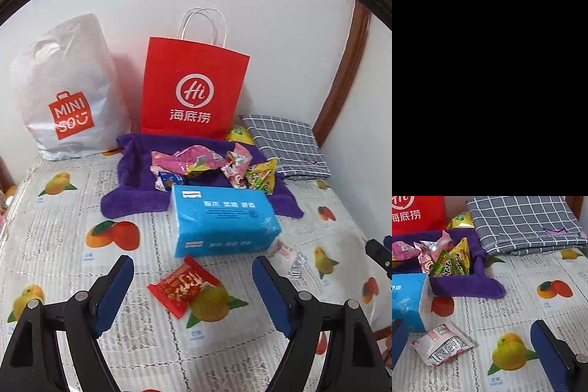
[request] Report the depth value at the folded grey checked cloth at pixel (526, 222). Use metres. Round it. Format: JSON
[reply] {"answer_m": 0.48}
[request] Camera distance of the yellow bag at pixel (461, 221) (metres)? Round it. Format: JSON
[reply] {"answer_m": 0.47}
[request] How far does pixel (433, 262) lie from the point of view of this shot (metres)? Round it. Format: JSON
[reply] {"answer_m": 0.37}
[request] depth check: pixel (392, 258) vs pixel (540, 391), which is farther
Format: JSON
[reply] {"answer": "pixel (392, 258)"}
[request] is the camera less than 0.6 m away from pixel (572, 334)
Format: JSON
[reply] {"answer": true}
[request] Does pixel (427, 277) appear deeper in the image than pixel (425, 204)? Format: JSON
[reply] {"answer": false}
